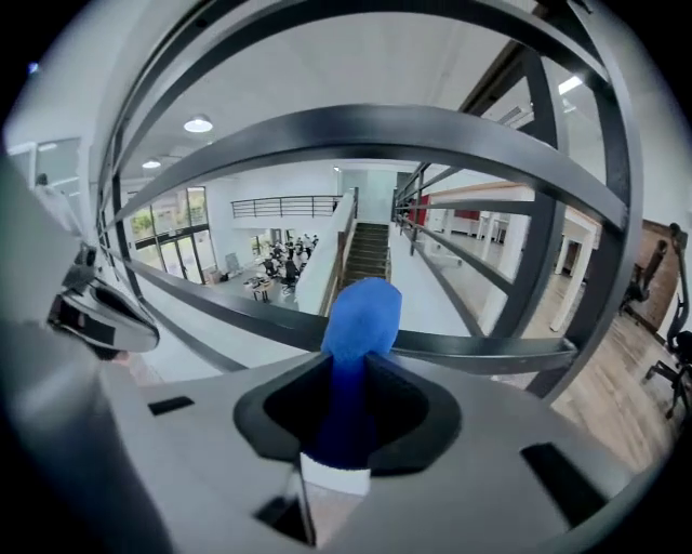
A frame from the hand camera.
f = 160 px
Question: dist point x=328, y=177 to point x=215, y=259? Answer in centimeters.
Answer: approx 653.1 centimeters

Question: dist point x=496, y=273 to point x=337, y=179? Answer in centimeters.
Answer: approx 765.2 centimeters

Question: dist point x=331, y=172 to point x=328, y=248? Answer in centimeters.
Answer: approx 413.7 centimeters

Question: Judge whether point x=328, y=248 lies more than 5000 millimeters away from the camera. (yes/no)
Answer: No

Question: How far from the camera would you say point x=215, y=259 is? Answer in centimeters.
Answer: 670.2 centimeters.

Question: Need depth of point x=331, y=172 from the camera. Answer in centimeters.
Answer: Somewhere near 590.1 centimeters.

